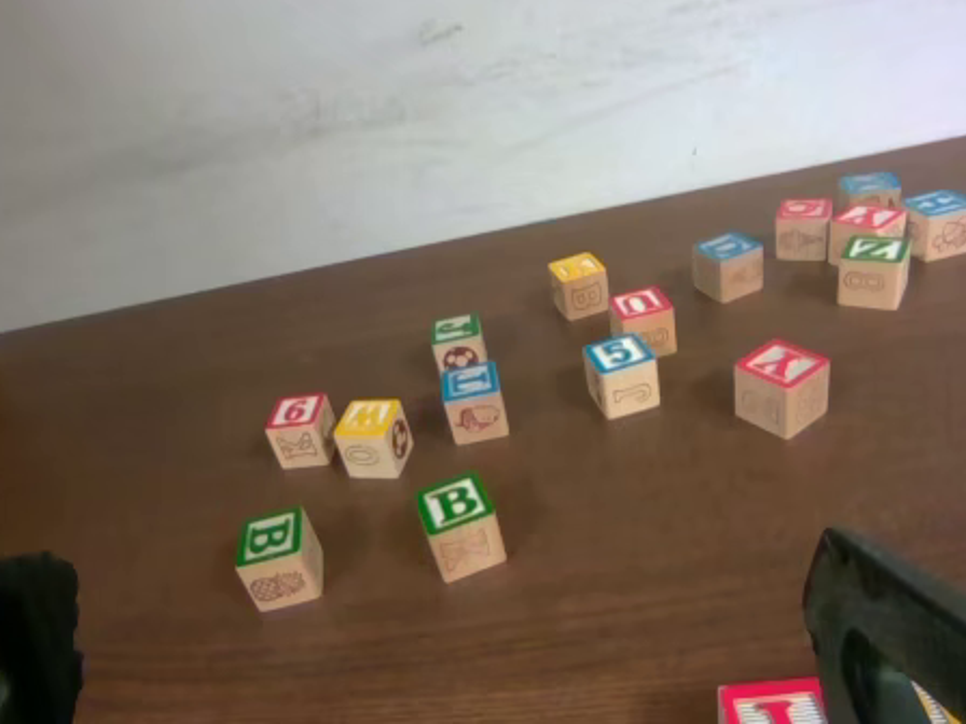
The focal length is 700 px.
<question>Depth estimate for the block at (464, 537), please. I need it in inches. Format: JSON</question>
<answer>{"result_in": 11.7}</answer>
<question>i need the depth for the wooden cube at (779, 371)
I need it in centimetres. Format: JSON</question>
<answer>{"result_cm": 32.5}</answer>
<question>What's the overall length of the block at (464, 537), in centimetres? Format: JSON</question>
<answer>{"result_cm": 4.1}</answer>
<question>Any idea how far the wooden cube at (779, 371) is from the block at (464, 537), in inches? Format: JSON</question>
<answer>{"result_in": 6.5}</answer>
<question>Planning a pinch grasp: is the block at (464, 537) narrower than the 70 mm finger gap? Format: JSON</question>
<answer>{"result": true}</answer>
